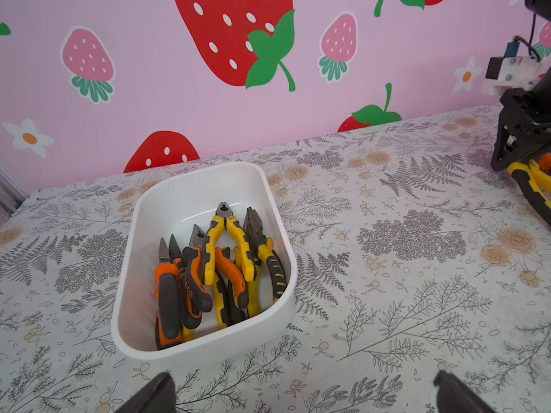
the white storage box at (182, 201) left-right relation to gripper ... Left.
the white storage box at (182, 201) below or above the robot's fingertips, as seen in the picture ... Above.
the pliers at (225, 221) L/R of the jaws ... Left.
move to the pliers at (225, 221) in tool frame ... 11.3 cm left, 5.7 cm down and 25.1 cm forward.
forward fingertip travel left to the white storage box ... 28.2 cm.
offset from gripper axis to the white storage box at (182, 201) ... 17.8 cm left and 4.3 cm down.
